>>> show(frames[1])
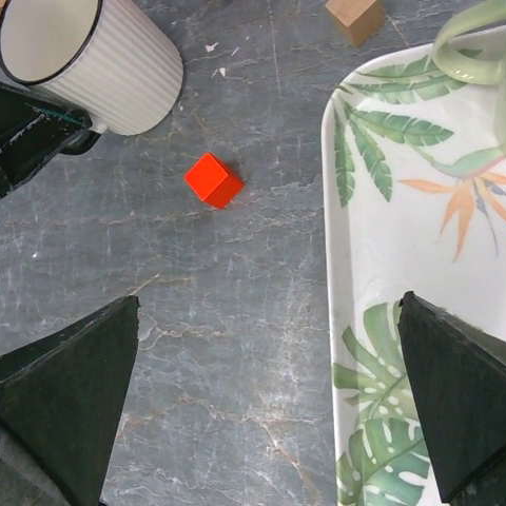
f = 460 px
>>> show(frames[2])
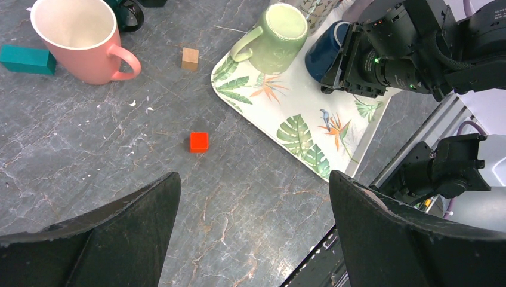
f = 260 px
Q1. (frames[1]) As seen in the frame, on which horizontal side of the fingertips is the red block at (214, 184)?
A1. left

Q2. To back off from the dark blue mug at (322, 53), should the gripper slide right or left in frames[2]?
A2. left

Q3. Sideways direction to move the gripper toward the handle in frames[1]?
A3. right

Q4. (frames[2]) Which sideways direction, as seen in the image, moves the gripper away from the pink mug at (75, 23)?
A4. right

